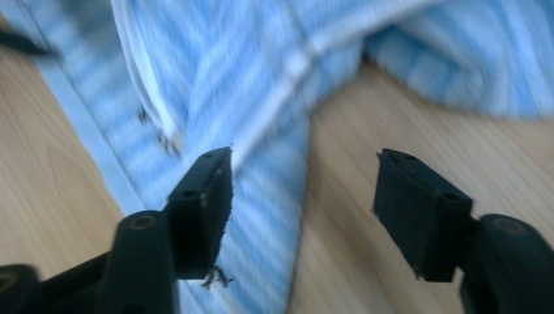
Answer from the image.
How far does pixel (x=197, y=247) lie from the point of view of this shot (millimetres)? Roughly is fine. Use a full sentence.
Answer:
As far as I can tell, pixel (x=197, y=247) is 73 mm from the camera.
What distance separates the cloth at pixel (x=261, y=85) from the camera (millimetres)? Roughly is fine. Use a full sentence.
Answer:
Looking through the camera, the cloth at pixel (x=261, y=85) is about 147 mm away.
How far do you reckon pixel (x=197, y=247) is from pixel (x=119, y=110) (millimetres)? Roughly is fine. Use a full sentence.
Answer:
The segment joining pixel (x=197, y=247) and pixel (x=119, y=110) has a length of 133 mm.
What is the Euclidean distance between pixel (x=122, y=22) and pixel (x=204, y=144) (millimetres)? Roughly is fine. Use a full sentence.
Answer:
The actual distance between pixel (x=122, y=22) and pixel (x=204, y=144) is close to 86 mm.
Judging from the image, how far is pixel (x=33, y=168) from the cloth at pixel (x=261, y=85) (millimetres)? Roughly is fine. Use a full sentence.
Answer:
Between pixel (x=33, y=168) and the cloth at pixel (x=261, y=85), the distance is 157 mm.
